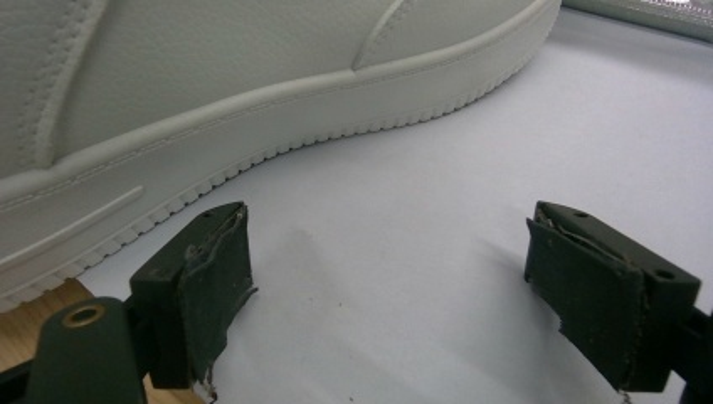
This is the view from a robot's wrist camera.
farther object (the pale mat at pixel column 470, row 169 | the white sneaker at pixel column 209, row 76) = pale mat
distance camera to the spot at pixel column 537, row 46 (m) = 0.158
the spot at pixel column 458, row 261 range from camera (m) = 0.106
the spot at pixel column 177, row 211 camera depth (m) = 0.110
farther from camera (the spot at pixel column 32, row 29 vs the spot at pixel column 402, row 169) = spot at pixel column 402, row 169
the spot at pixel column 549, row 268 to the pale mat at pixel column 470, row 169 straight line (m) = 0.056
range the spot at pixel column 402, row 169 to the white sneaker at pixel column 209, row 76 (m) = 0.068
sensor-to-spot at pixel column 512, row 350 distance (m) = 0.091
